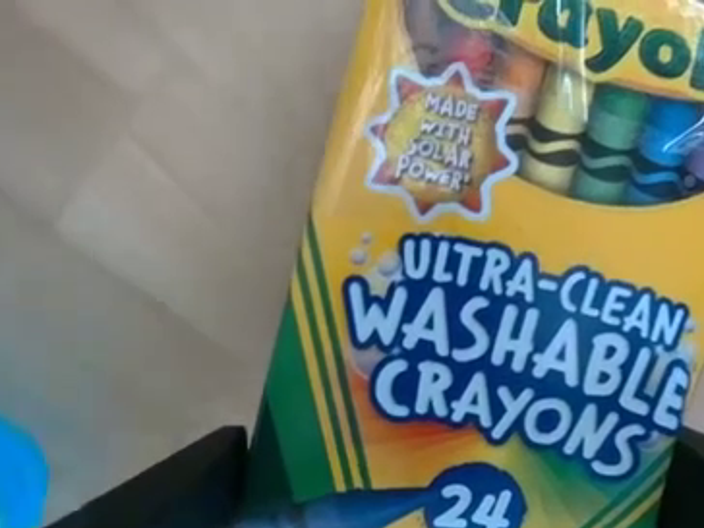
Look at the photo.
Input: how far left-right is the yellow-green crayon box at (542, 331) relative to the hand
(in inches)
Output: It's 0.5 inches right.
